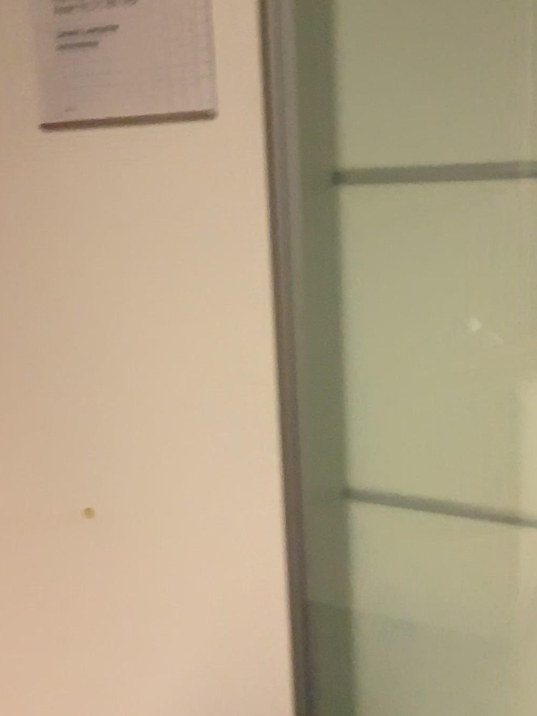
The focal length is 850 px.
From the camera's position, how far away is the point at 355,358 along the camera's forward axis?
875mm

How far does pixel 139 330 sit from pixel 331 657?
422mm

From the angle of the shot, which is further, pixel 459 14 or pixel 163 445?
pixel 163 445

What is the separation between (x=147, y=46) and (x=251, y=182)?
169 mm

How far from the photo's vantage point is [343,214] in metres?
0.87

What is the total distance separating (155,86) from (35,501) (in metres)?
0.51

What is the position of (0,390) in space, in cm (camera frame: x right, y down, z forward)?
(-32, 4, 102)

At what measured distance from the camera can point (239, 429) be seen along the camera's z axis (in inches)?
34.8

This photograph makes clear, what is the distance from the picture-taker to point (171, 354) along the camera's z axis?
2.95ft

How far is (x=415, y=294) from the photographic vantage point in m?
0.88

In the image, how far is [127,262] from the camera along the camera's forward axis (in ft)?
2.94

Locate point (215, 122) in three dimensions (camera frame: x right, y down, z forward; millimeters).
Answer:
(-51, -227, 816)

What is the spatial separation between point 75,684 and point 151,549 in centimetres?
24

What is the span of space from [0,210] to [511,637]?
2.39ft

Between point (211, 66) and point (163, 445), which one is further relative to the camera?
point (163, 445)

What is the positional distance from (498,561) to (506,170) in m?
0.41

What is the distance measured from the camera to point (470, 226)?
84 cm

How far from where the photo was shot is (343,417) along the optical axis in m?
0.89

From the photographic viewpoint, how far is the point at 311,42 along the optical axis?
842mm

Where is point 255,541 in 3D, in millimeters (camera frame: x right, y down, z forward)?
(-14, 193, 905)
